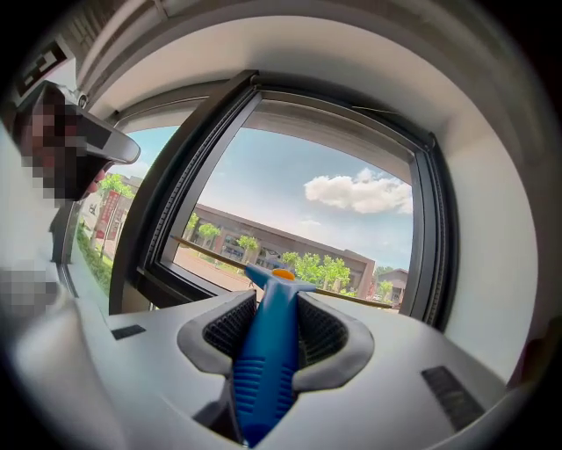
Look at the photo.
From the viewpoint of this shot, is the spot at 257,131 under 40 inches away? Yes or no?
Yes

Checking: how far is the spot at 365,141 from my camera right now?
Approx. 19.5 inches

Determine the distance from the spot at 293,177 to the spot at 351,212.
Approx. 10.4 inches

From the camera, how far is the spot at 201,177?
Approx. 13.5 inches

Is the spot at 361,117 at less than 10 inches from the camera? Yes or no?
No

Tell me the distance between the camera and the spot at 351,212.
Approx. 18.8 inches

From the camera, how far is the spot at 314,144?
Approx. 21.0 inches

